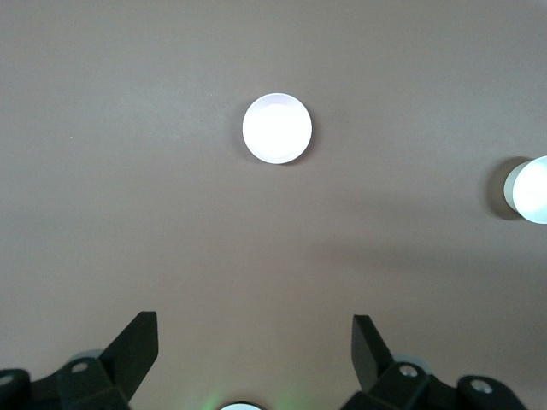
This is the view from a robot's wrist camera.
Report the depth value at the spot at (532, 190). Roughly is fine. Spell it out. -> fifty-nine centimetres
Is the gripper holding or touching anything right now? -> No, the gripper's fingers are apart with nothing between them.
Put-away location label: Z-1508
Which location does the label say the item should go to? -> The label says it should go to Z-1508.
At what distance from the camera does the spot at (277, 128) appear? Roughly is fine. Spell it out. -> sixty-one centimetres
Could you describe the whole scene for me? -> The view shows a plain greyish-beige surface with a few bright white, round objects on it, some with dark shadows beside them. Two black gripper fingers with visible screws reach in from the bottom corners. There is a faint green tint near the bottom centre.
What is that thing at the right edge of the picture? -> A bright white, rounded, cylinder-like object
